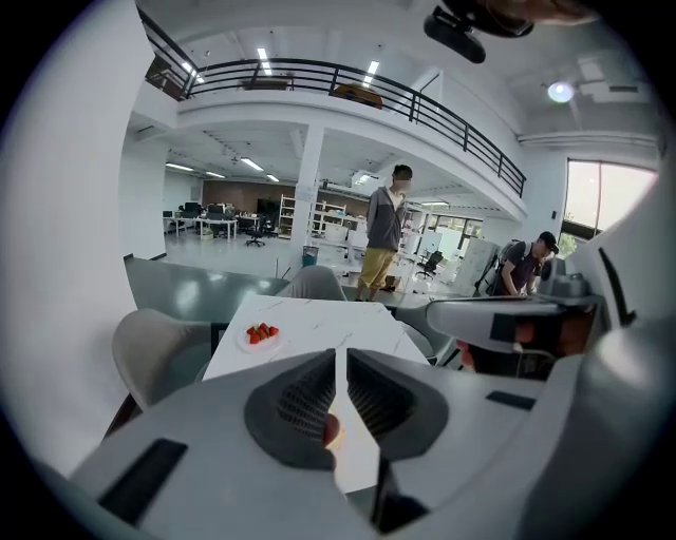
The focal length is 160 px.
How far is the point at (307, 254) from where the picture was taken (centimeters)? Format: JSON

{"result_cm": 220.3}

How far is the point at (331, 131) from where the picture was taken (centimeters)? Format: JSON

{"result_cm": 179.9}

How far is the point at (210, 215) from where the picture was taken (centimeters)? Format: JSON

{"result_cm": 412.0}

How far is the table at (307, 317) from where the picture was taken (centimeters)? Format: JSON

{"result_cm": 61.0}

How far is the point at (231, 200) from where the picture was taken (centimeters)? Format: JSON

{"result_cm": 467.7}

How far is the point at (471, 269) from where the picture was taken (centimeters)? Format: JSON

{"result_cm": 384.5}

